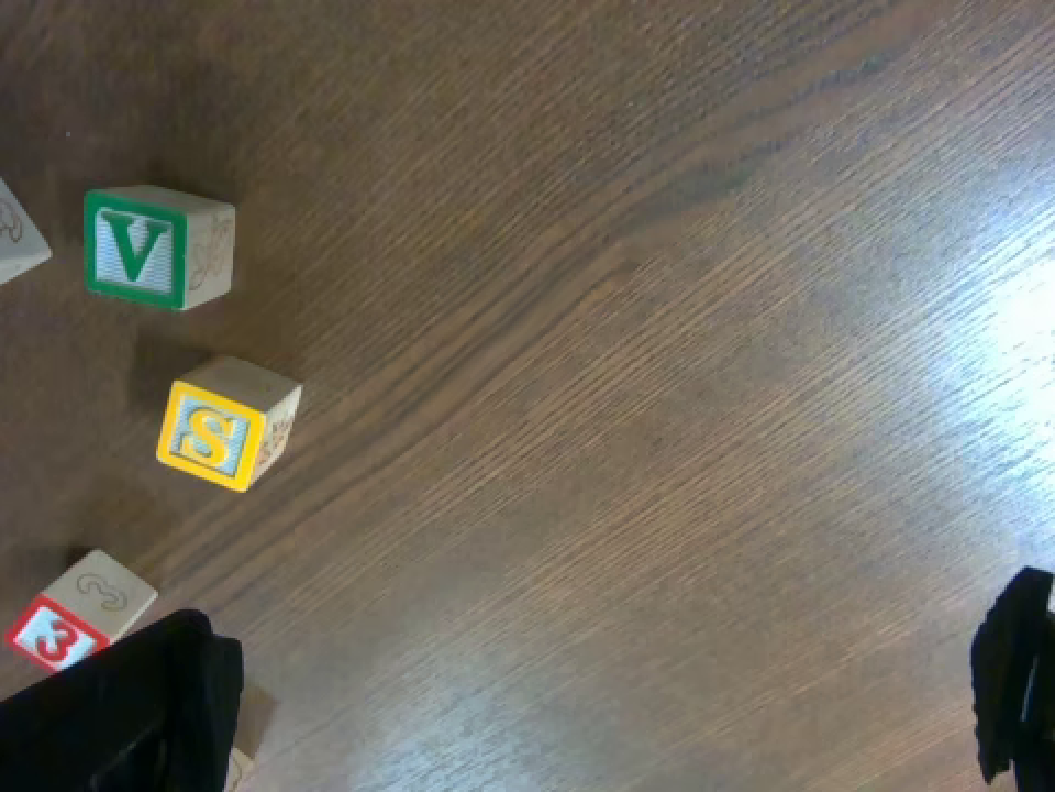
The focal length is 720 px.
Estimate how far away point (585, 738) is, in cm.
30.2
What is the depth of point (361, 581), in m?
0.278
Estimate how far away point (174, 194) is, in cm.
22.1
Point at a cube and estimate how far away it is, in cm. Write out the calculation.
Pixel: (231, 408)
Edges: (170, 402), (286, 441)
Apparent size = √((286 - 170)² + (441 - 402)²) = 122 px
Actual size ≈ 3.8 cm
Depth = focal length · actual size / apparent size = 720 · 3.8 / 122 = 22.4 cm
